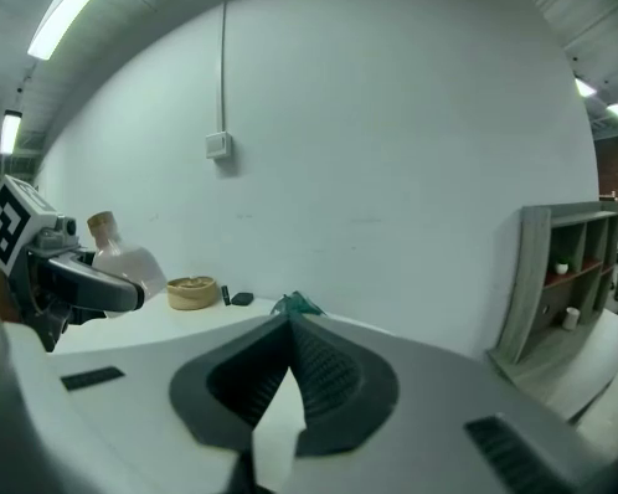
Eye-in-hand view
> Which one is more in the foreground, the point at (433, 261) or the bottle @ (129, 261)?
the bottle @ (129, 261)
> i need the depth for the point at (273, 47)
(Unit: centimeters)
roughly 48 cm
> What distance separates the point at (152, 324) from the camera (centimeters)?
roughly 50 cm
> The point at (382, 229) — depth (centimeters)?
roughly 61 cm
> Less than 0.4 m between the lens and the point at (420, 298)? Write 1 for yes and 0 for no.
0
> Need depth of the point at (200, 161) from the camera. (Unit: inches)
roughly 24 in
